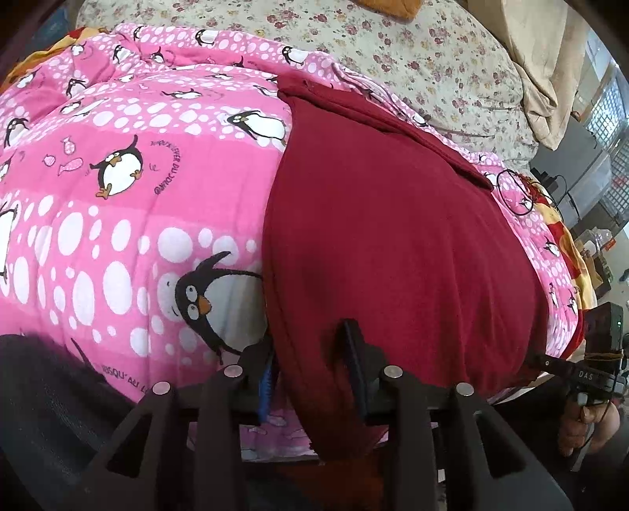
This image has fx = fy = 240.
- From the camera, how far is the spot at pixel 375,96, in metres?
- 0.402 metres.
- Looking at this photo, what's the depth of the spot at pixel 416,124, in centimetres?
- 45.7 centimetres.
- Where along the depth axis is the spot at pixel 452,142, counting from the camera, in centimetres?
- 49.6 centimetres.
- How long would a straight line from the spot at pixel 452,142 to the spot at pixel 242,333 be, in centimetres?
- 65.2 centimetres.
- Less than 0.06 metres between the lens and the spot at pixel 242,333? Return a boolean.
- False
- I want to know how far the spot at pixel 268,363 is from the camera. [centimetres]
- 8.2 centimetres.
